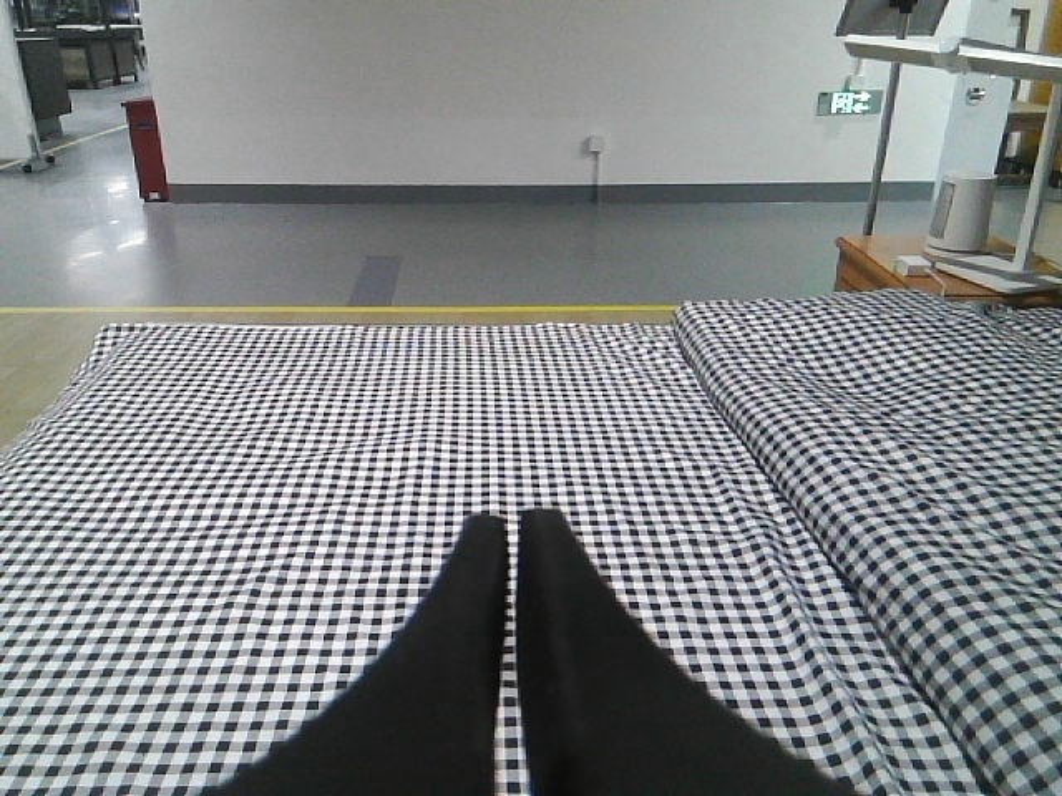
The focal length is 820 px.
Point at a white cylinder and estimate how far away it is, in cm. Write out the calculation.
Position in the image: (968, 191)
Endpoints: (955, 250), (966, 173)
Size in the image = √((966 - 955)² + (250 - 173)²) = 78 px
Actual size ≈ 17.4 cm
Distance = focal length · actual size / size in the image = 820 · 17.4 / 78 = 182.9 cm
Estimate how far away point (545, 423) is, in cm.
116.4
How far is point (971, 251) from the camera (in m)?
1.897
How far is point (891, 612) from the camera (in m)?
0.743
